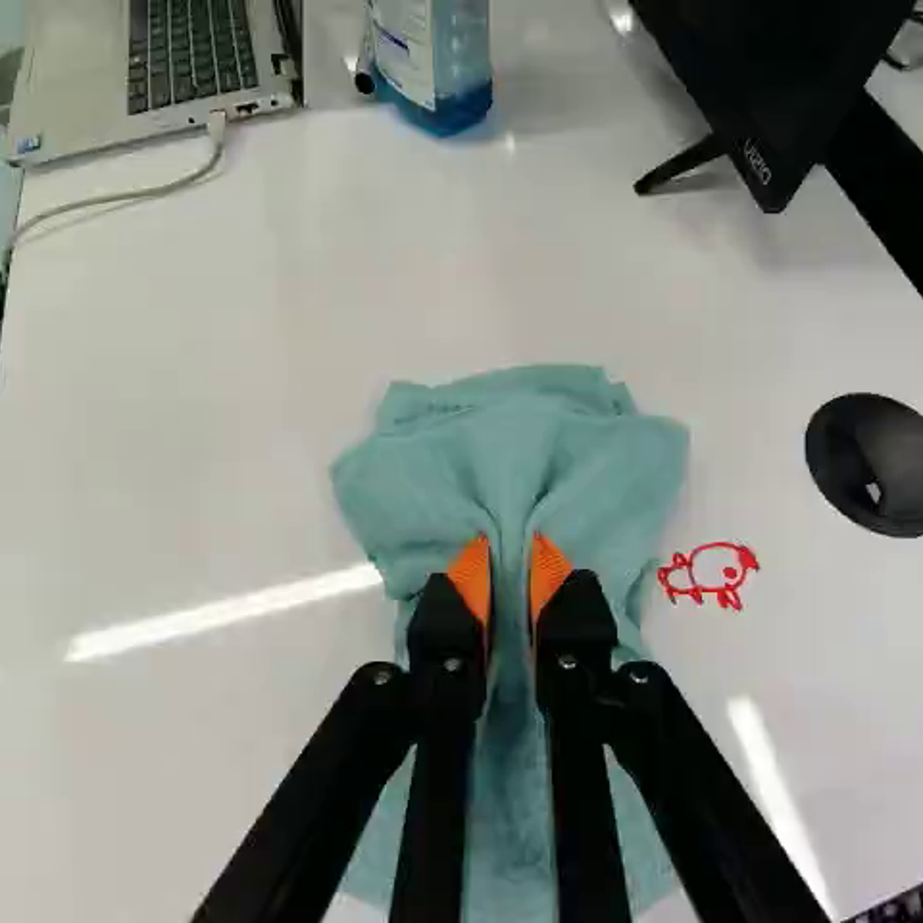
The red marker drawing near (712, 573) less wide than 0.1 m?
Yes.

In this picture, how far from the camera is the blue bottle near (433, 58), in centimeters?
30.2 cm.

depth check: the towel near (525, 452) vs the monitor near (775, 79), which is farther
The monitor.

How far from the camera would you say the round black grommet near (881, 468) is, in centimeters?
26.3 cm.

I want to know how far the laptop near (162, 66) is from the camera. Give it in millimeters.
362 mm.

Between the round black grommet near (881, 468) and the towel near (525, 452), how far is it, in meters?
0.217 m.

